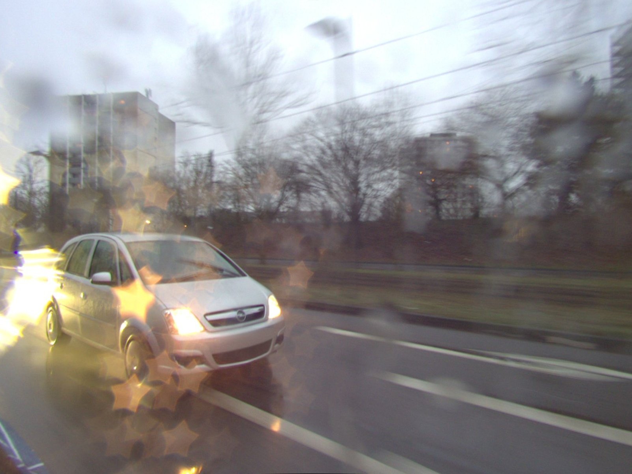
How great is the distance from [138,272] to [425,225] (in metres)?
33.8

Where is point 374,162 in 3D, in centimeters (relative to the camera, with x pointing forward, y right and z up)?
(3543, 525, 650)

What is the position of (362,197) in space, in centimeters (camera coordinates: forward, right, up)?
(4244, 506, 414)

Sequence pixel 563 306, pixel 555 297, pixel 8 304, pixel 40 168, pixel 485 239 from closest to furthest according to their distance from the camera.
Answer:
pixel 563 306 < pixel 555 297 < pixel 8 304 < pixel 40 168 < pixel 485 239

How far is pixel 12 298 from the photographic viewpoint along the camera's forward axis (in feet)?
33.9

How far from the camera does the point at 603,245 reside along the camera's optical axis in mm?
25348

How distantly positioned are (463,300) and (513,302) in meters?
0.94

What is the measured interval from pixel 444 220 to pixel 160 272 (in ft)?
113

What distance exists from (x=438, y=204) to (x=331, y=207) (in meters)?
11.2

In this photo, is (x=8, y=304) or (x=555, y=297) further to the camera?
(x=8, y=304)

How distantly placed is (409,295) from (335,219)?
3782 centimetres

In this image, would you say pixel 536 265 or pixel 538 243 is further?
pixel 538 243

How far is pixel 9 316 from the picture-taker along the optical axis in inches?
305

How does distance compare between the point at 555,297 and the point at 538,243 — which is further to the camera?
the point at 538,243

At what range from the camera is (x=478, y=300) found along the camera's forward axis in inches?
323

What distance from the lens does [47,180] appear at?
2549 centimetres

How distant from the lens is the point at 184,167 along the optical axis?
50346mm

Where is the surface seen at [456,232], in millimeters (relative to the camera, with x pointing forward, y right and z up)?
(33465, 11904, 331)

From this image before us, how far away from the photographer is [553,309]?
23.1 feet

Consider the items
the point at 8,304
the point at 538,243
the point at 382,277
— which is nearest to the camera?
the point at 8,304

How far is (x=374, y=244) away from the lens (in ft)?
118

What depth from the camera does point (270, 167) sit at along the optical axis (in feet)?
86.4

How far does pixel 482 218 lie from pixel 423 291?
27.6 m
